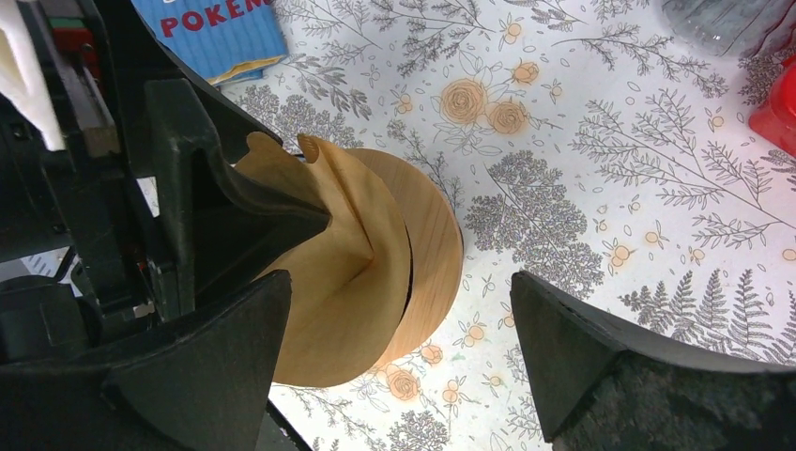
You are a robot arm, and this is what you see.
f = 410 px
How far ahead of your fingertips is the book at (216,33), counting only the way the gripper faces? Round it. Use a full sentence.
Measured along the approach axis, the fingertips are short of the book at (216,33) by 31 cm.

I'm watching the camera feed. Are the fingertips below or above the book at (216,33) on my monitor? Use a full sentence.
In the photo, the fingertips are below the book at (216,33).

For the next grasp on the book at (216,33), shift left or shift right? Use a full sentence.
From the hand's current position, the book at (216,33) is to the left.

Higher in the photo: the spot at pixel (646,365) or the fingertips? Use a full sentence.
The fingertips are higher in the photo.

